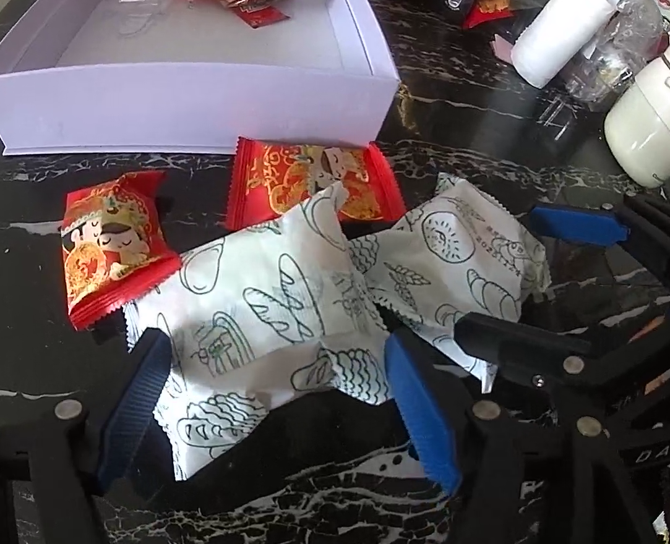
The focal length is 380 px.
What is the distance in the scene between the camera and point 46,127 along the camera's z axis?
0.478 feet

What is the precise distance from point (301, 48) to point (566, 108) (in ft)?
0.917

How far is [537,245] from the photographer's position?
16.8 cm

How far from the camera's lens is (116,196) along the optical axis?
0.137 m

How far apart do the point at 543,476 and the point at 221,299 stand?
0.341 ft

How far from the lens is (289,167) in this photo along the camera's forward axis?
0.556 ft

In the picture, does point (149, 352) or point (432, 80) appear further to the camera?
point (432, 80)

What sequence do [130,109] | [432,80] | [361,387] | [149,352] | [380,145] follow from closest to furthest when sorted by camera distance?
[149,352], [361,387], [130,109], [380,145], [432,80]

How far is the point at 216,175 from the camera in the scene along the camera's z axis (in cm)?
18.3

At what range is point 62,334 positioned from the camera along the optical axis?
0.433 feet

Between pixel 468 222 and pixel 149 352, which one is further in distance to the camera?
pixel 468 222

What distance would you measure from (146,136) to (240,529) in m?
0.190

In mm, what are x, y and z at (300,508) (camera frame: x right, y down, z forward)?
(-10, 96, 132)

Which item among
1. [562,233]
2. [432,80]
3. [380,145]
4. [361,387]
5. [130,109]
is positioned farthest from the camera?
[432,80]

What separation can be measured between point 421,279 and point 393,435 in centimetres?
6.8

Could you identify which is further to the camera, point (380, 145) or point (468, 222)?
point (380, 145)

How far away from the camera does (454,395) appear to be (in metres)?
0.088

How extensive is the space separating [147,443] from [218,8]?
309mm

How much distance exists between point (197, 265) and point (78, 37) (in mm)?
239

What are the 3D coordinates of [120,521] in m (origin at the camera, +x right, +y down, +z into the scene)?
(-0.079, 0.104, 0.110)

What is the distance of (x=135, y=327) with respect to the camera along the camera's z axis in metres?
0.134

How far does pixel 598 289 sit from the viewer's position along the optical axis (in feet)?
0.724

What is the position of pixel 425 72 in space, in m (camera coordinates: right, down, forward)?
(0.078, -0.157, 0.270)
